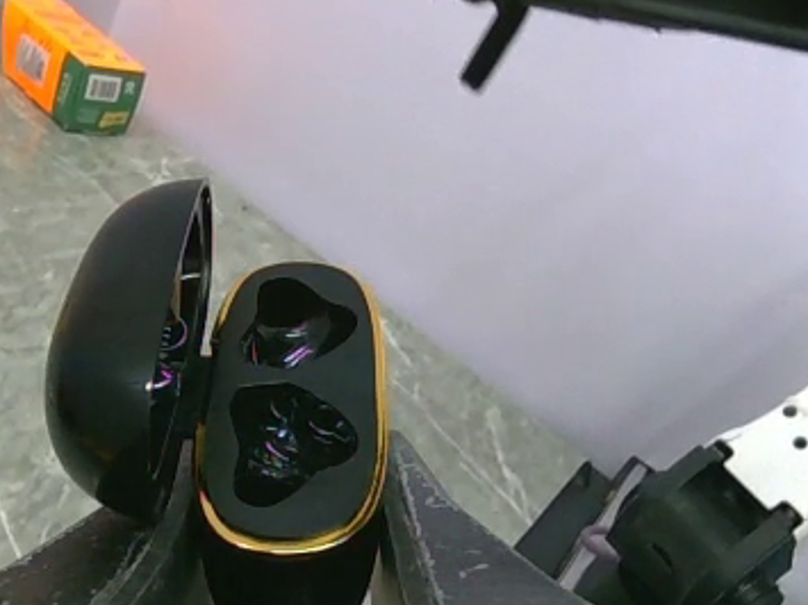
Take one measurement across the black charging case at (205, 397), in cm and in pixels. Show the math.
Physical span ≈ 4.3 cm
Opposite edges: (62, 307), (376, 505)
Span in the image = √((376 - 62)² + (505 - 307)²) = 371 px
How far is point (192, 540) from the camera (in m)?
0.104
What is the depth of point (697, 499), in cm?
46.3
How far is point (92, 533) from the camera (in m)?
0.097
